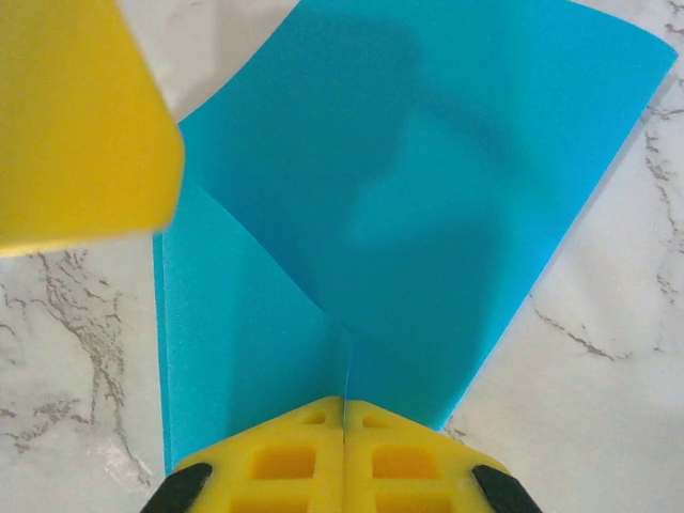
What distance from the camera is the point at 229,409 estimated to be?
0.318 feet

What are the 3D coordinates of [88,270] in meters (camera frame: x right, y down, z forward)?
(-0.069, 0.003, 0.113)

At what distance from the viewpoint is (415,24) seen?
11.6cm

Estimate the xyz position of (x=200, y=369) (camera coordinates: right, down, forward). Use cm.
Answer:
(-3.4, 2.6, 10.1)

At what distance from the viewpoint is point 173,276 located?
0.354ft

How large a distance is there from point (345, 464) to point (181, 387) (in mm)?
54

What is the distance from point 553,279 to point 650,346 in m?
0.025

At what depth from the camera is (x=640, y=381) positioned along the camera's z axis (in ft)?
0.300

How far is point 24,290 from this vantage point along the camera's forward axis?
114 millimetres

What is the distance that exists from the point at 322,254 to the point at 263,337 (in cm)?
2.5

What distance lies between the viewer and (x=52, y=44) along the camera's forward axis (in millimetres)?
38

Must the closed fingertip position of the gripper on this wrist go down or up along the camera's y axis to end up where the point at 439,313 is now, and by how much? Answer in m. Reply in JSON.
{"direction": "up", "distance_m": 0.023}

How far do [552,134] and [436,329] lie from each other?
0.057m

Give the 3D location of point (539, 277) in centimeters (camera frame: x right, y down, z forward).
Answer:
(4.7, 0.4, 9.9)

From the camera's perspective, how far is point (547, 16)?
11.0 cm

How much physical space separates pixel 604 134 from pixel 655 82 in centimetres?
2.0

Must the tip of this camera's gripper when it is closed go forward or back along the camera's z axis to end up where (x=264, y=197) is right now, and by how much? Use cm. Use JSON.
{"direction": "forward", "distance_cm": 1.8}

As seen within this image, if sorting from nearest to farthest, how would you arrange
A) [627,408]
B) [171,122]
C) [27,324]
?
[171,122] → [627,408] → [27,324]

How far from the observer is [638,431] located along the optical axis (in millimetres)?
89

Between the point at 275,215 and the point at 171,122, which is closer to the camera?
the point at 171,122

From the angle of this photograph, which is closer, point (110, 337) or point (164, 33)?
point (110, 337)

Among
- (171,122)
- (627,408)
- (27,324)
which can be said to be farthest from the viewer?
(27,324)

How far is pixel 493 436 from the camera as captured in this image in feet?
0.303

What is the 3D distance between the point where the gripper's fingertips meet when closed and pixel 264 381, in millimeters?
21

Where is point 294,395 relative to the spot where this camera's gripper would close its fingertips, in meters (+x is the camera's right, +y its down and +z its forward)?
(-0.011, -0.005, 0.003)

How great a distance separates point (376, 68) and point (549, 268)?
69 millimetres

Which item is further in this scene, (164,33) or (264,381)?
(164,33)
